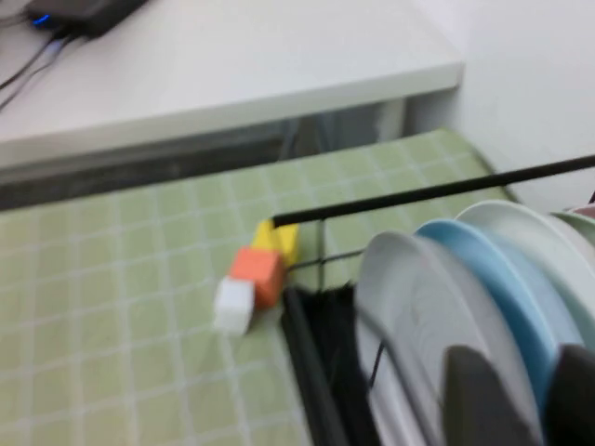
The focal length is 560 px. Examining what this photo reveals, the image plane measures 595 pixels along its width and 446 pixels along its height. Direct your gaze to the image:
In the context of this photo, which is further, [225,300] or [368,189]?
[368,189]

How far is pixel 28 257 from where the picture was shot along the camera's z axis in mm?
523

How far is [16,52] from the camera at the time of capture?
744 millimetres

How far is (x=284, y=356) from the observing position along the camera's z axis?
1.397 ft

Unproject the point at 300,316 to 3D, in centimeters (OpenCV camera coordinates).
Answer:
(0.4, 5.8, 40.0)

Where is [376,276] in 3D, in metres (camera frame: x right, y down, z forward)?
(0.052, 0.027, 0.362)

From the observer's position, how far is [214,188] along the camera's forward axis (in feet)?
1.826

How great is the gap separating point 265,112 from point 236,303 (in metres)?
0.290

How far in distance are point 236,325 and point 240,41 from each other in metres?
0.425

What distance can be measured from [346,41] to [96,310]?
44.2cm

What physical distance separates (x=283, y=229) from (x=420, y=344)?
200 millimetres

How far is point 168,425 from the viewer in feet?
1.317

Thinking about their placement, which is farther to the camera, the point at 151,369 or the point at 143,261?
the point at 143,261

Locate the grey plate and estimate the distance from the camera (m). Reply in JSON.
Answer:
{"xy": [409, 307], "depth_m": 0.342}

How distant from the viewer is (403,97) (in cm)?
68.3

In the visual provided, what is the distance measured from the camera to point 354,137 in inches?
31.97

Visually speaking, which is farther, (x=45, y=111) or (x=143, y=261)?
(x=45, y=111)

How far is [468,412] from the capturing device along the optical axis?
88 millimetres
